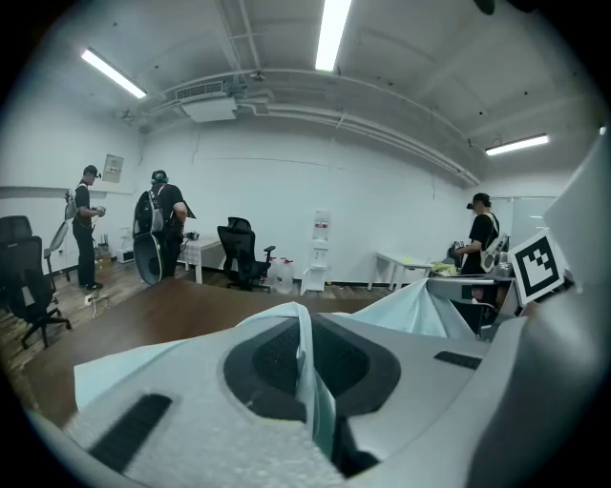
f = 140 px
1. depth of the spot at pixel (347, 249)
2.52 m
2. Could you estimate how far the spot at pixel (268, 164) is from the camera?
2.25 m
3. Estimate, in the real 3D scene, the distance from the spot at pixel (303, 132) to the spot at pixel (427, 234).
3.30 m
